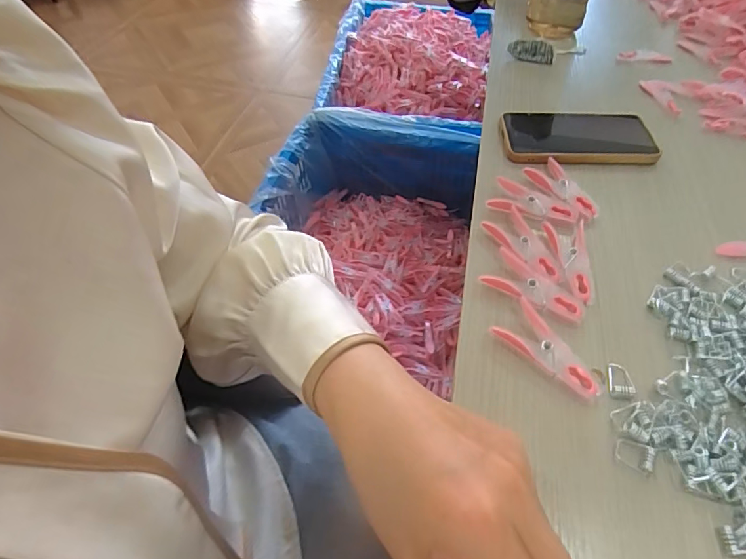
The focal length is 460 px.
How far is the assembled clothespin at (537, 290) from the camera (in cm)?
34.5
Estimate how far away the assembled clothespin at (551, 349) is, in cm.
31.2
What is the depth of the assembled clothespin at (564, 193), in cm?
42.3
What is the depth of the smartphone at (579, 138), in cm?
48.4
